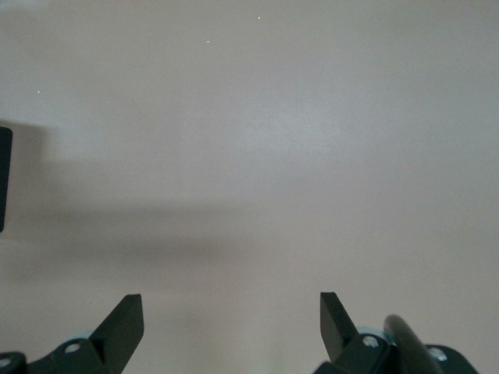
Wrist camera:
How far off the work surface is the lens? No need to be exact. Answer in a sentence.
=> It's 64cm up.
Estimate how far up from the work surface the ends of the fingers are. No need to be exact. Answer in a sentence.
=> The drop is 48cm.
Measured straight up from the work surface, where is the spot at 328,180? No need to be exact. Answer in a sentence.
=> It's 0cm up.
